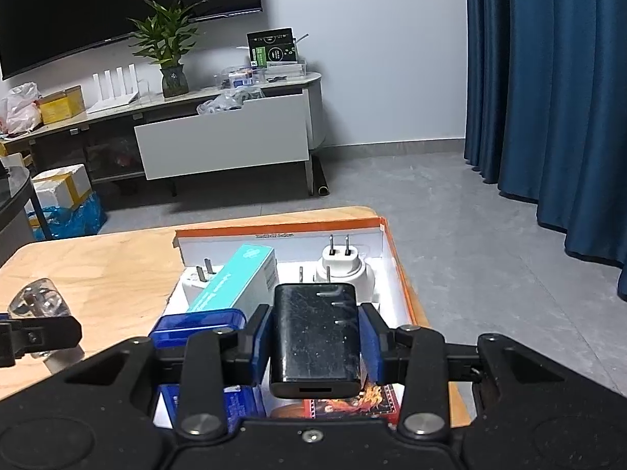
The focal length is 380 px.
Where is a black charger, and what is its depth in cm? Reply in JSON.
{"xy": [317, 346], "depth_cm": 11.5}
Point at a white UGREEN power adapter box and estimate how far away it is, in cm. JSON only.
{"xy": [246, 282], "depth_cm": 26.8}
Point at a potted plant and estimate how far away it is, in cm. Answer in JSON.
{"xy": [166, 36], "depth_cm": 124.0}
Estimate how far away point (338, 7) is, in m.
1.42
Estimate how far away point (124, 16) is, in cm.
133.2
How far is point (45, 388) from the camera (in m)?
0.06
